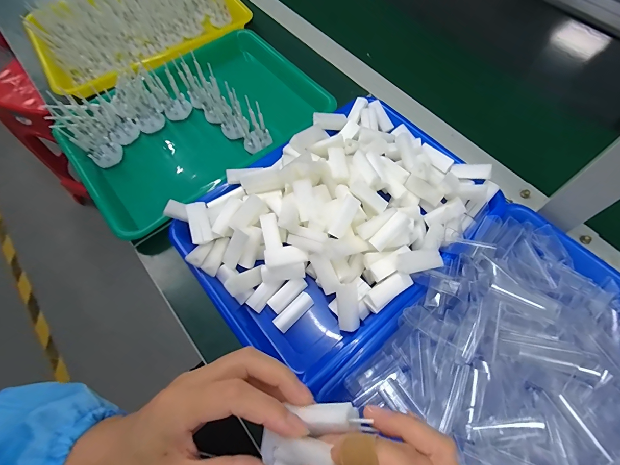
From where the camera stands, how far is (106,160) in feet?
1.426

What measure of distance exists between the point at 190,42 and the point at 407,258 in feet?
1.599

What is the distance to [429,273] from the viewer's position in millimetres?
308

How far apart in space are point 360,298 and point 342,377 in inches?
3.05

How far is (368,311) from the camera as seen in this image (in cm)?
32.6

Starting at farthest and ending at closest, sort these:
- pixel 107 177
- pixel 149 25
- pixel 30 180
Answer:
pixel 30 180 > pixel 149 25 > pixel 107 177

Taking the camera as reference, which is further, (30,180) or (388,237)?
(30,180)

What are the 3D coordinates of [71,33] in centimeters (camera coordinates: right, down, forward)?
(-37.6, -31.4, 51.8)

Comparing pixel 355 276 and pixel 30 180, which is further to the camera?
pixel 30 180

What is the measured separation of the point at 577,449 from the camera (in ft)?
0.742

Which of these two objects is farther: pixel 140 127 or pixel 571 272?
pixel 140 127

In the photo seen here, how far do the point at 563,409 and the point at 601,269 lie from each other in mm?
143

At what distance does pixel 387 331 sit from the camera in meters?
0.304

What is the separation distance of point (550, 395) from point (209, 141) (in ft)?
1.594

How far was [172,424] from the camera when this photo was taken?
7.71 inches

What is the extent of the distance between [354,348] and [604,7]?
178.6 centimetres

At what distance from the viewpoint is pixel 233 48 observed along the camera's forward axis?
521mm

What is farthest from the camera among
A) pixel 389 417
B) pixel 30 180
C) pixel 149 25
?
pixel 30 180

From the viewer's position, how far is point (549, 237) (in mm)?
319

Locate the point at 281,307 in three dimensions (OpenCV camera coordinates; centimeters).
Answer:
(-3.0, 8.0, 33.7)

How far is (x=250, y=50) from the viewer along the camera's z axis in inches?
21.25

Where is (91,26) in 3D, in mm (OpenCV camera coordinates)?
(-346, -327, 520)

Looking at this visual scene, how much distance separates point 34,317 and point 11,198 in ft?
1.860
